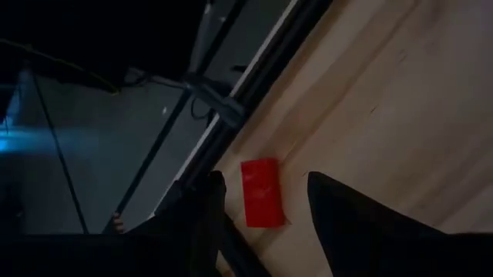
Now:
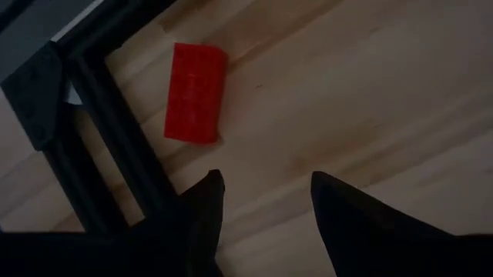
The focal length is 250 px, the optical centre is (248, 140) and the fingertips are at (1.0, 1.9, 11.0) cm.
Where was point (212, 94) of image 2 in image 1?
[271, 190]
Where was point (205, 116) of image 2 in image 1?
[270, 206]
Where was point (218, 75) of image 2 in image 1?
[272, 175]
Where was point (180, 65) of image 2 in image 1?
[246, 176]
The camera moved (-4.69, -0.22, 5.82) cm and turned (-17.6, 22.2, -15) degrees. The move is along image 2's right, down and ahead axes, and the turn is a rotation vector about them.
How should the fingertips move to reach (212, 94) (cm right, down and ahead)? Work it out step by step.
In image 1: (271, 190)
Lens distortion: small
Without the rotation = (271, 190) rotated by (17.6, -22.2, 15) degrees = (168, 104)
Disparity in x = 168 - 212 = -44 px
Pixels from centre = 168 - 248 = -80 px
Depth = (focal length × move right - pixels from centre × move ahead) / disparity = (250 × (-4.69) - (-80) × 5.82) / (-44) = (-1172.5 - (-465.6)) / (-44) = -706.9 / (-44) = 16.1 cm
Right of the camera = (x - centre x) × depth / focal length = (212 - 248) × 16.1 / 250 = -2.3 cm
Down from the camera = (y - centre y) × depth / focal length = (94 - 140) × 16.1 / 250 = -3.0 cm
From the fingertips = (right, down, depth) - fingertips = (-2.3, -3.0, 16.1) - (1.0, 1.9, 11.0) = (-3.3, -4.9, 5.1) cm
Between the fingers? no
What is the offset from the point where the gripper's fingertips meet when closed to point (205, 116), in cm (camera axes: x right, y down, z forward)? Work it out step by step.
In image 1: (270, 206)
Lens distortion: small
Without the rotation = (270, 206) rotated by (17.6, -22.2, 15) degrees = (164, 119)
Disparity in x = 164 - 205 = -41 px
Pixels from centre = 164 - 248 = -84 px
Depth = (focal length × move right - pixels from centre × move ahead) / disparity = (250 × (-4.69) - (-84) × 5.82) / (-41) = (-1172.5 - (-488.88)) / (-41) = -683.62 / (-41) = 16.7 cm
Right of the camera = (x - centre x) × depth / focal length = (205 - 248) × 16.7 / 250 = -2.9 cm
Down from the camera = (y - centre y) × depth / focal length = (116 - 140) × 16.7 / 250 = -1.6 cm
From the fingertips = (right, down, depth) - fingertips = (-2.9, -1.6, 16.7) - (1.0, 1.9, 11.0) = (-3.9, -3.5, 5.7) cm
Between the fingers? no
